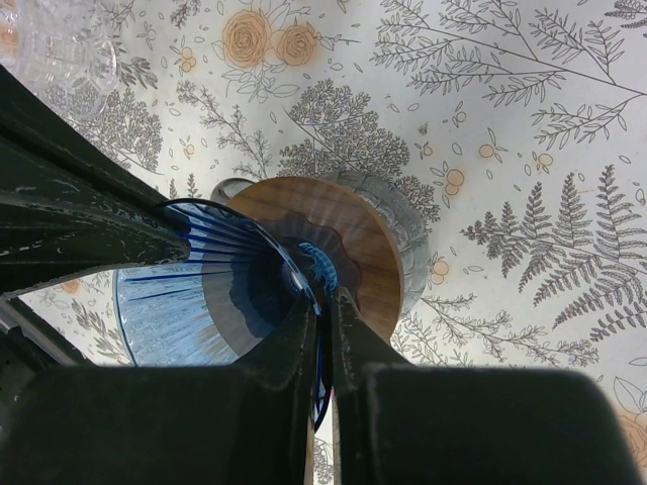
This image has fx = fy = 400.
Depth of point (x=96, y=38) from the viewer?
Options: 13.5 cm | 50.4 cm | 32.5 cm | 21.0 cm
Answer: 32.5 cm
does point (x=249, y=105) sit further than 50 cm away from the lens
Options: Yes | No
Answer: No
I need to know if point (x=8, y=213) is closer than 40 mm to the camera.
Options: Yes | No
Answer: No
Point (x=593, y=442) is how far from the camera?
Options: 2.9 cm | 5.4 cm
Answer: 2.9 cm
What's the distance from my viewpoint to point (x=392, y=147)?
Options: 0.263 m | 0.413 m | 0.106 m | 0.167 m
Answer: 0.263 m
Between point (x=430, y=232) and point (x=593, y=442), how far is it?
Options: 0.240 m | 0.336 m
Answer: 0.240 m
